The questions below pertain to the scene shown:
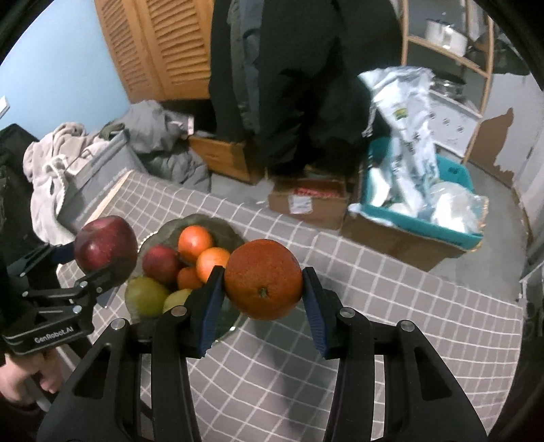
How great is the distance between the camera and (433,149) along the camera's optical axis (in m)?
0.412

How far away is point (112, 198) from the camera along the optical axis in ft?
1.616

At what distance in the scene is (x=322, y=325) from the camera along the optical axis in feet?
0.225

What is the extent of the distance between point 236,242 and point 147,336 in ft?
0.913

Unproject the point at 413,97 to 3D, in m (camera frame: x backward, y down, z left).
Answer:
(-0.331, -0.287, -0.352)

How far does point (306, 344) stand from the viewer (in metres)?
0.255

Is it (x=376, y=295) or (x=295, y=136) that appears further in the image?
(x=295, y=136)

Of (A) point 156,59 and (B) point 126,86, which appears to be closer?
(A) point 156,59

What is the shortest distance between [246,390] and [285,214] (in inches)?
23.35

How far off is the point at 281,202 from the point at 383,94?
0.484 metres

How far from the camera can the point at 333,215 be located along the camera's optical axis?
0.702 m

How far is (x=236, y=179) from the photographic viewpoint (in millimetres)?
1000

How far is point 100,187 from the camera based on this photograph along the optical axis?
0.485m

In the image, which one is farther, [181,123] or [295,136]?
[181,123]

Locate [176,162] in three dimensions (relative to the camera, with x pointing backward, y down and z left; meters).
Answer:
(-0.854, -0.257, 0.386)

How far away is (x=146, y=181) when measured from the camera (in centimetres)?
49.8

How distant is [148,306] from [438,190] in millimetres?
637
